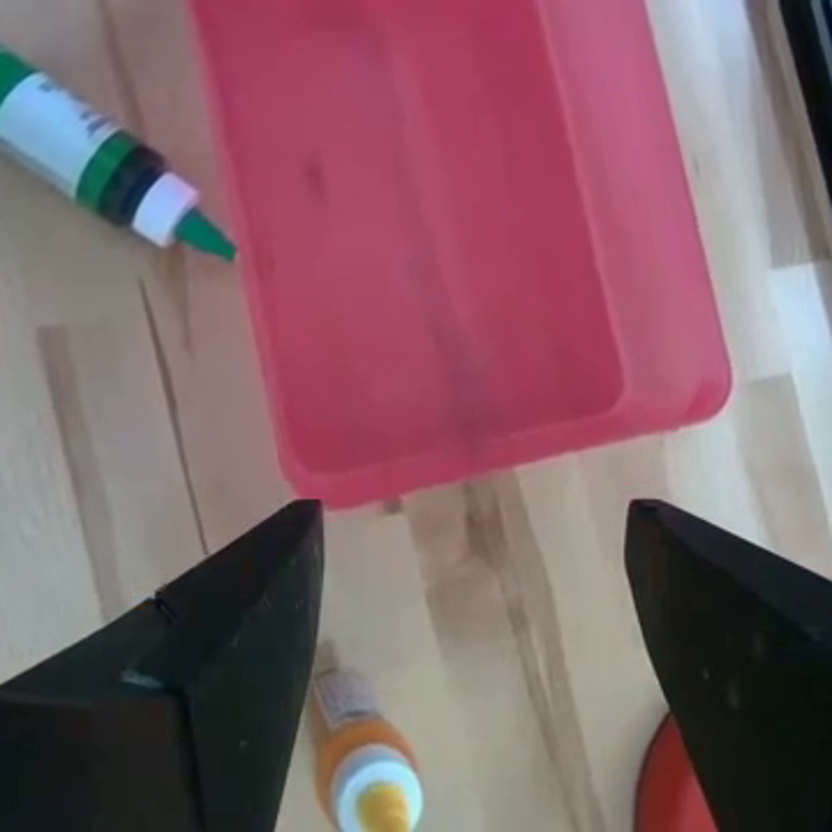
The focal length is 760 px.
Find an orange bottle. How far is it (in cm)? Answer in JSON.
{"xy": [370, 793], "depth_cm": 22.7}
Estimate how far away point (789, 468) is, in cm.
38.8
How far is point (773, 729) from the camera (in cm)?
7.7
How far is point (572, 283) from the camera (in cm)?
36.6
